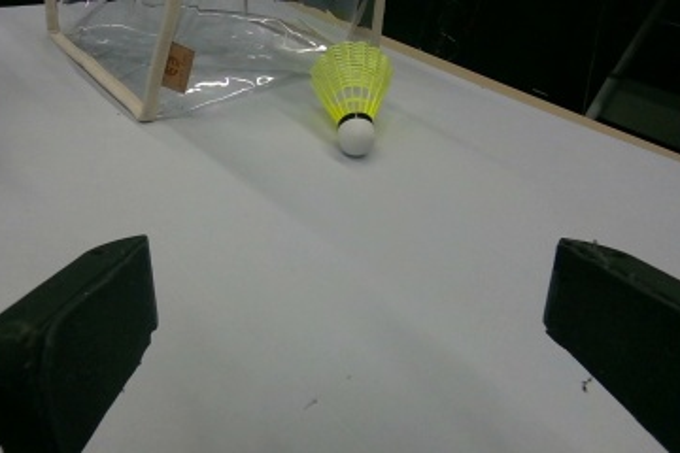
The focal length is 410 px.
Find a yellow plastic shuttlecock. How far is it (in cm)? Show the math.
Position in the image: (352, 70)
Edges: (315, 88), (381, 105)
Size in the image = sqrt((381 - 315)**2 + (105 - 88)**2) = 68 px
Actual size ~ 5.3 cm
Depth = focal length * actual size / size in the image = 410 * 5.3 / 68 = 32.0 cm
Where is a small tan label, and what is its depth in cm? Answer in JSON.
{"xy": [180, 55], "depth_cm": 28.4}
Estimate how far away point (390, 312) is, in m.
0.195
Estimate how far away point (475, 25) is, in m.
1.755
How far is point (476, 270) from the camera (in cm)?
22.3
